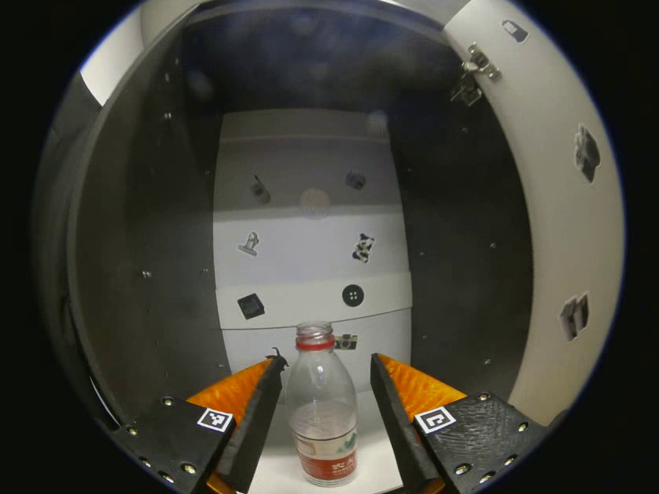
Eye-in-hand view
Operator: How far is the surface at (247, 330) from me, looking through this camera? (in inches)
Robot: 14.8 in.
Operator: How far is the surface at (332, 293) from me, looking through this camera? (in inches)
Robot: 16.2 in.
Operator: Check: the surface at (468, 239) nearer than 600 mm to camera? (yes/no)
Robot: Yes.
